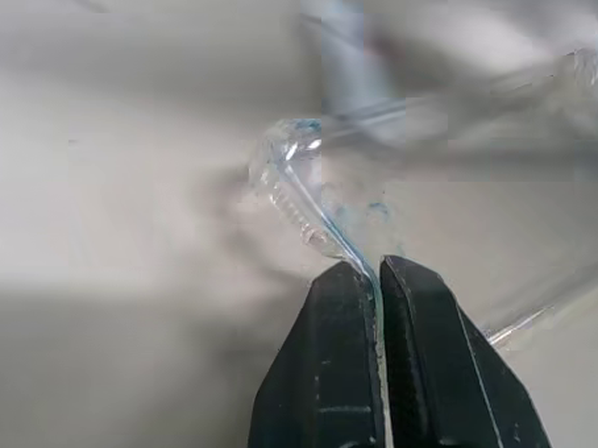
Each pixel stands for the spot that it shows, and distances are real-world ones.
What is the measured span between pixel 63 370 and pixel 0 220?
1.28 inches

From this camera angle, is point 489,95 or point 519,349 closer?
point 519,349

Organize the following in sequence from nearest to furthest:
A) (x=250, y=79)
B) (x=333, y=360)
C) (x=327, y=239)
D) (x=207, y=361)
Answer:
(x=333, y=360) → (x=207, y=361) → (x=327, y=239) → (x=250, y=79)

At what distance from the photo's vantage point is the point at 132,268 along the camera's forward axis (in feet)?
0.326

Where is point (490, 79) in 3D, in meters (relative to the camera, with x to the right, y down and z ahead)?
(0.060, -0.046, 0.163)

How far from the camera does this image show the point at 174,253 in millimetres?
103

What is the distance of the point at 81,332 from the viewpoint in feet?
0.296

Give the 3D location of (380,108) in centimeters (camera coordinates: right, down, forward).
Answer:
(2.2, -3.1, 14.1)

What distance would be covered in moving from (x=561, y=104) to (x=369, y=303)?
0.401 feet

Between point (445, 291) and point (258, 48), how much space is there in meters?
0.092

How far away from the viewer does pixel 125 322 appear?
0.305ft

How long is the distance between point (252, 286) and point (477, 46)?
11.9 centimetres

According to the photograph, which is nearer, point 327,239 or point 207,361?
point 207,361

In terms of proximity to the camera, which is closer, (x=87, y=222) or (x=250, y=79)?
(x=87, y=222)

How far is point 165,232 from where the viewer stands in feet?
0.346

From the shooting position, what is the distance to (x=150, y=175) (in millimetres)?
112

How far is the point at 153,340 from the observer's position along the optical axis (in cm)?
9.2

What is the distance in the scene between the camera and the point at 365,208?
0.399 ft

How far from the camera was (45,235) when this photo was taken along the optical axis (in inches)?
3.90

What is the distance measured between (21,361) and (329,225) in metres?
0.064

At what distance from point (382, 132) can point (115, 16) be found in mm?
75

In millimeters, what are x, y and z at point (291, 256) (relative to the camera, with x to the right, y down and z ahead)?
(-1, 7, 109)

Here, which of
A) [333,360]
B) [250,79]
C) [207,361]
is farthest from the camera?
[250,79]
